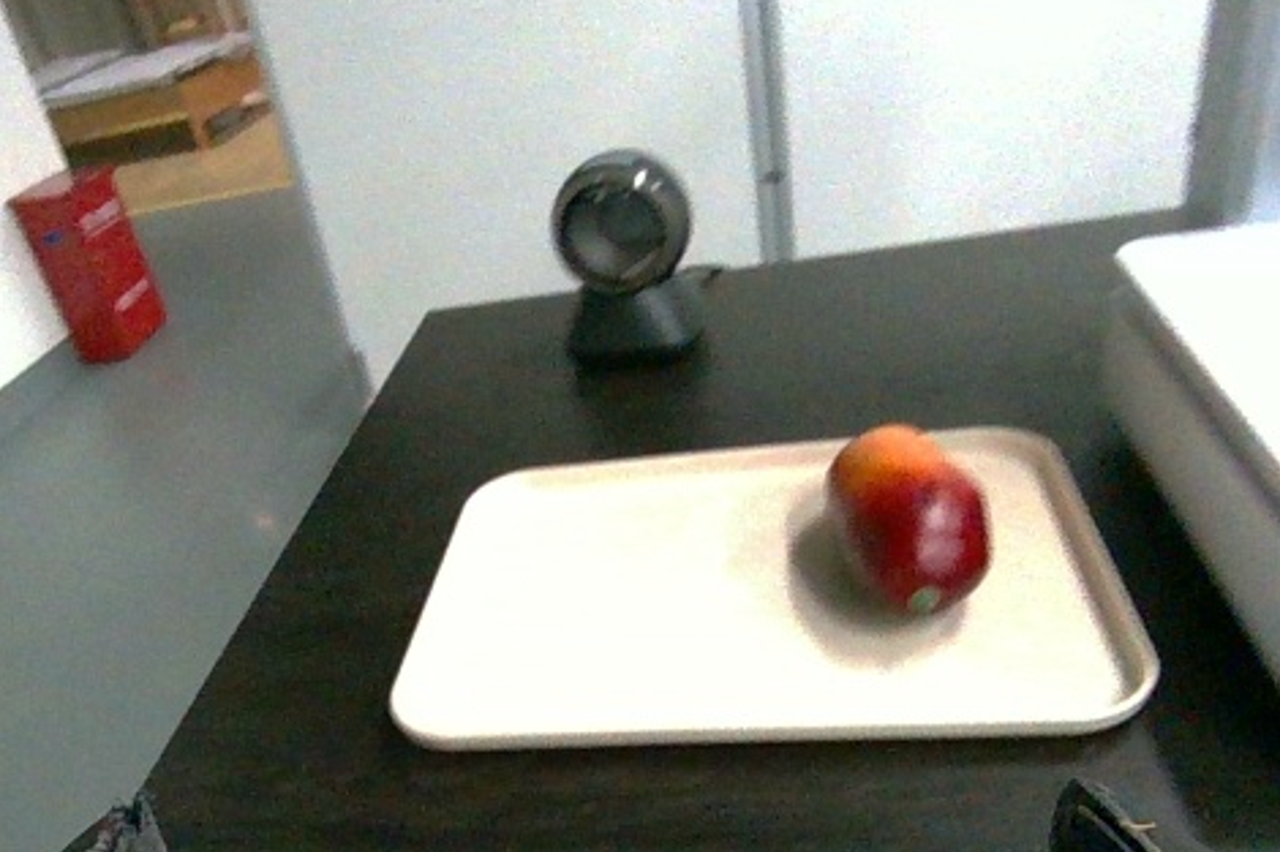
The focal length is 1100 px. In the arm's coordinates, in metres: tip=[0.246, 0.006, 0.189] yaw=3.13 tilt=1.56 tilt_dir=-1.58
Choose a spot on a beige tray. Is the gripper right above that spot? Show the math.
Beige tray: at (644, 600)
Where the gripper would land: below the picture
Error right in the picture ≈ 0.018 m
Error up in the picture ≈ 0.371 m
Picture right, in the arm's axes = (cos(yaw), sin(yaw)) = (cos(3.13), sin(3.13)) = (-1.000, 0.012)
Picture up, in the arm's axes = (-sin(yaw), cos(yaw)) = (-0.012, -1.000)
Move = error right × picture right + error up × picture up = 0.018 × (-1.000, 0.012) + 0.371 × (-0.012, -1.000) = (-0.022, -0.371) m
Goal = tip + move = (0.246, 0.006) + (-0.022, -0.371) = (0.224, -0.365) m
Distance to move = √((-0.022)² + (-0.371)²) = 0.372 m
Lined up (within 0.02 m)? 0.372 ≥ 0.02, so no
